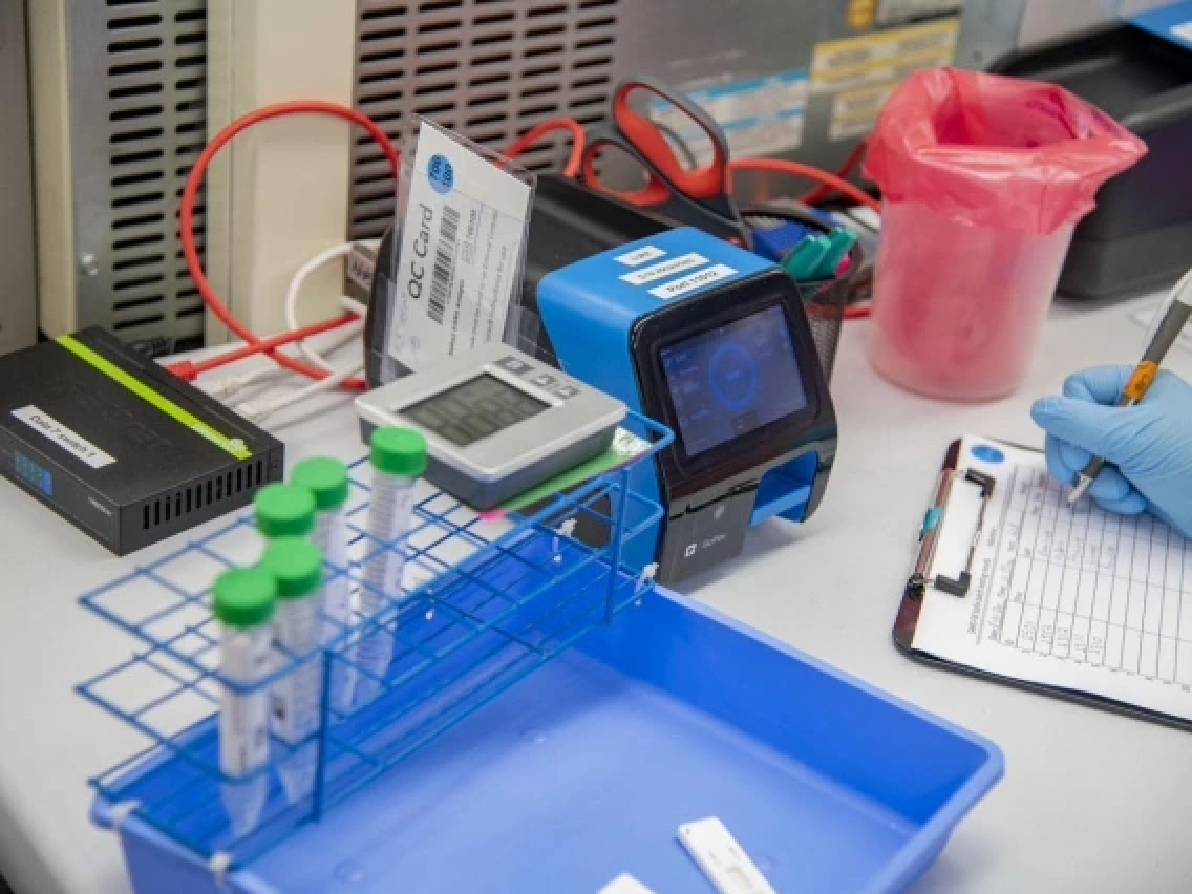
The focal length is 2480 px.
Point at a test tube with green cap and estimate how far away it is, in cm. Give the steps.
Position in the image: (387, 544)
Edge pixels: (364, 704), (399, 429)
Apparent size = sqrt((399 - 364)**2 + (704 - 429)**2) = 277 px
True size ~ 11.5 cm
Depth = focal length * true size / apparent size = 2480 * 11.5 / 277 = 103.0 cm
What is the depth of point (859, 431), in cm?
139.5
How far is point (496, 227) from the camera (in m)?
1.186
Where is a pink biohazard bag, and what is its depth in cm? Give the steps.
Position in the image: (978, 223)
Edge pixels: (928, 391), (1020, 80)
Apparent size = sqrt((1020 - 928)**2 + (391 - 80)**2) = 324 px
True size ~ 18.3 cm
Depth = focal length * true size / apparent size = 2480 * 18.3 / 324 = 140.1 cm
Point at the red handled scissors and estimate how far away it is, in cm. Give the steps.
Position in the image: (666, 166)
Edge pixels: (613, 108), (750, 244)
Apparent size = sqrt((750 - 613)**2 + (244 - 108)**2) = 193 px
True size ~ 10.8 cm
Depth = focal length * true size / apparent size = 2480 * 10.8 / 193 = 138.8 cm
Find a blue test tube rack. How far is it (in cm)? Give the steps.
Position in the image: (431, 666)
Edge pixels: (95, 779), (657, 519)
Apparent size = sqrt((657 - 95)**2 + (779 - 519)**2) = 619 px
True size ~ 28.2 cm
Depth = focal length * true size / apparent size = 2480 * 28.2 / 619 = 113.0 cm
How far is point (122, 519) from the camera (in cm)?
119.9
